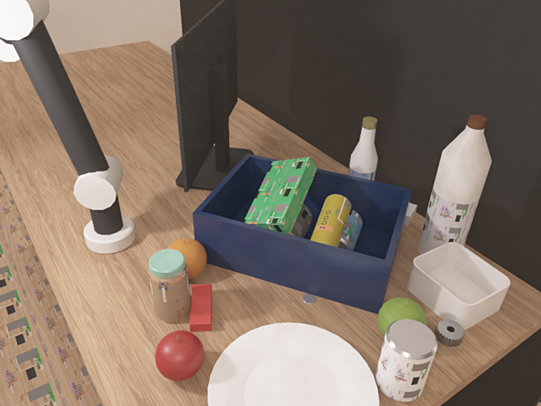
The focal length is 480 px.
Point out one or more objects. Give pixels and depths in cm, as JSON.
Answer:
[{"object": "gear", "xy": [449, 333], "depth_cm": 82.2}, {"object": "jar", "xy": [170, 285], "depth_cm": 79.4}, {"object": "bottle", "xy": [457, 187], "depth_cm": 89.1}, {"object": "monitor", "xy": [207, 97], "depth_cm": 110.6}]

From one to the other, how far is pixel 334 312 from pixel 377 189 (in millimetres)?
295

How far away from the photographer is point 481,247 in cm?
123.7

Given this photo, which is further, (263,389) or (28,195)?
(28,195)

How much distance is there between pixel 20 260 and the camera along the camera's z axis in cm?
215.6

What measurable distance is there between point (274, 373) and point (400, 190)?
47.0cm

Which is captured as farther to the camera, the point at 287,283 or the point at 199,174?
the point at 199,174

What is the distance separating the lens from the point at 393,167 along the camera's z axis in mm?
1411

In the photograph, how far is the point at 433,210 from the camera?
37.39 inches

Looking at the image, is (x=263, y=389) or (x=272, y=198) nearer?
(x=263, y=389)

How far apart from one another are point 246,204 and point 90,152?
39.4cm

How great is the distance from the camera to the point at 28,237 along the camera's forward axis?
90.14 inches

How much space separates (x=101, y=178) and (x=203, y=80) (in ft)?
1.052

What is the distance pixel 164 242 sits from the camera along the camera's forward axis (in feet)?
3.385

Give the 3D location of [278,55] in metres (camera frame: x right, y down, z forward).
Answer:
(0.030, -0.527, 1.716)

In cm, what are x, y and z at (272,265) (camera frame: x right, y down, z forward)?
(0.5, 11.9, 91.3)

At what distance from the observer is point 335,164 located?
1329 mm

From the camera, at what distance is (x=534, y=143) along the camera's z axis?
40.83 inches
